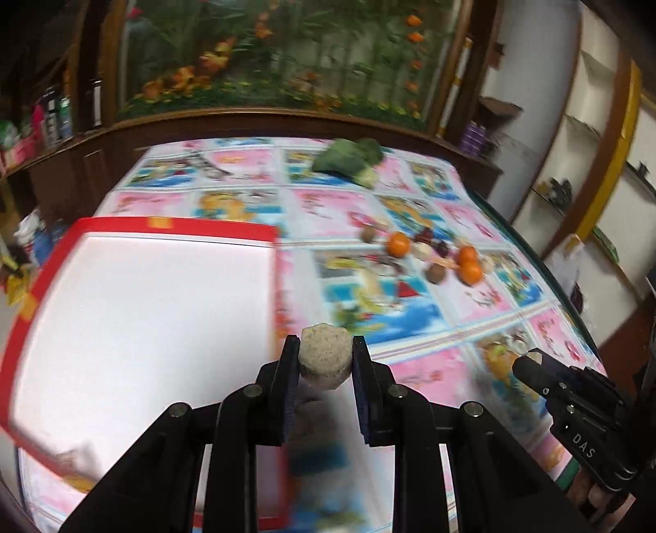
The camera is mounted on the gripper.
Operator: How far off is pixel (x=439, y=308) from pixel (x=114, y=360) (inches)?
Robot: around 12.4 inches
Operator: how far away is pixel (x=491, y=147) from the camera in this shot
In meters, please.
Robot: around 1.217 meters
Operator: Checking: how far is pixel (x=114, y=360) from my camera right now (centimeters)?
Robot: around 14.1 centimeters
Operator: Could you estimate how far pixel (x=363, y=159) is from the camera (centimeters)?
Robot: around 40.5 centimeters
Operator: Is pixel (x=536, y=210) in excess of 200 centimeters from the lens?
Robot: no
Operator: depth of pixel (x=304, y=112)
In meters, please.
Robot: around 1.005 meters
